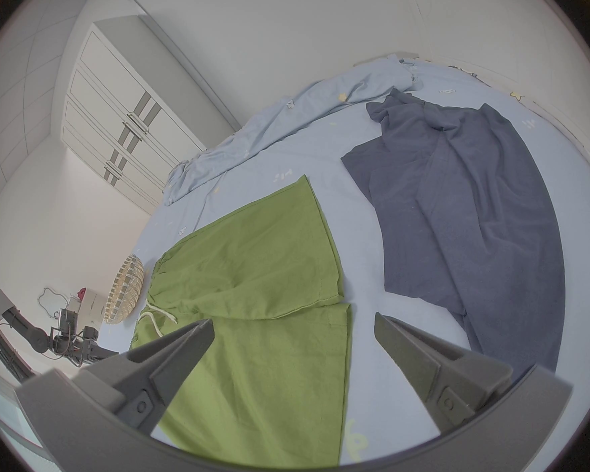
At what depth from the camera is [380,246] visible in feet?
0.661

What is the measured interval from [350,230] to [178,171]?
1218 millimetres

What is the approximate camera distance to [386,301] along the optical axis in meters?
0.165

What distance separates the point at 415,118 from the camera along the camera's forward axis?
253 mm

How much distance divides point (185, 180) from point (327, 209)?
906 mm

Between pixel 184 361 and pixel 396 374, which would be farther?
pixel 396 374

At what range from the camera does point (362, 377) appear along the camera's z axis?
133 mm

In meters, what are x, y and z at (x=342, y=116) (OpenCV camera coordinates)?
(0.146, -0.359, 0.448)

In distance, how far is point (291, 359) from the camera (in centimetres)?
16.9

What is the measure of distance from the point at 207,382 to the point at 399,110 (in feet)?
1.944

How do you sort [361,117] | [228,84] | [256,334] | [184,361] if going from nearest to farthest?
[184,361], [256,334], [361,117], [228,84]

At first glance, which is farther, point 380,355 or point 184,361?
point 380,355

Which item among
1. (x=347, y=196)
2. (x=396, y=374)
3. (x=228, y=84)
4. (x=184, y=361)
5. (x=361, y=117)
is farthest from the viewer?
(x=228, y=84)

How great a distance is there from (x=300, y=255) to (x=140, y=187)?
218.8cm

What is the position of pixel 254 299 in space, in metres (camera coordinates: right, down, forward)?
(-0.051, 0.081, 0.210)

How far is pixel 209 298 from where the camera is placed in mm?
237

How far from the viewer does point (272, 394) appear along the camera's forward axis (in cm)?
15.2

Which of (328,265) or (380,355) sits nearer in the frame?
(380,355)

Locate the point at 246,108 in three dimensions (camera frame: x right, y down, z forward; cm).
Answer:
(-43.2, -115.3, 131.0)

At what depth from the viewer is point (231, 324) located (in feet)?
0.752

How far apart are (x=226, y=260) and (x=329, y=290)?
200mm

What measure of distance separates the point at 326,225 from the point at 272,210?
125 mm

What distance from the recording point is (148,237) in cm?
78.6
